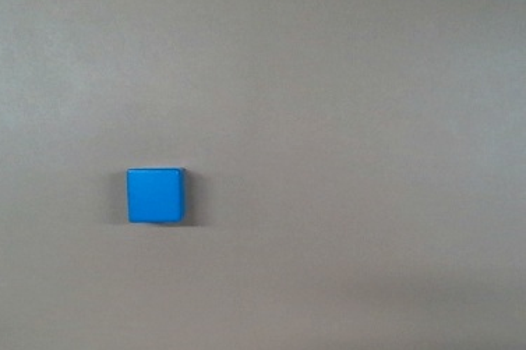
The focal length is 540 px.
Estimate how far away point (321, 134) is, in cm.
54.3
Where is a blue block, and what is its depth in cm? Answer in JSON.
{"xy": [156, 188], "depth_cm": 50.4}
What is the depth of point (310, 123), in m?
0.541
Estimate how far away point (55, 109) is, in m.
0.538
